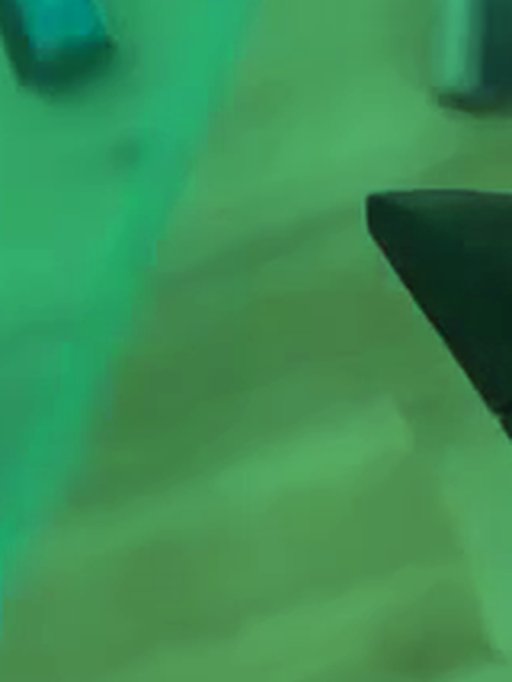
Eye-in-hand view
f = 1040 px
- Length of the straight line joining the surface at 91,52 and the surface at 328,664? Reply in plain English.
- I'd say 113 millimetres.
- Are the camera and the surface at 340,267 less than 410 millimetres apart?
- yes
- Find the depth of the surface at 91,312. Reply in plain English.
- Somewhere near 194 millimetres.
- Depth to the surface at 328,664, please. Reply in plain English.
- Maybe 196 millimetres.
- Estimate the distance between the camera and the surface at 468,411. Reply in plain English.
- 192 millimetres.
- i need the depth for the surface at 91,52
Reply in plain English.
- Maybe 177 millimetres.
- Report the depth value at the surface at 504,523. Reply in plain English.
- The surface at 504,523 sits about 192 millimetres away.
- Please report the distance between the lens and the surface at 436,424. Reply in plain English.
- 192 millimetres, roughly.
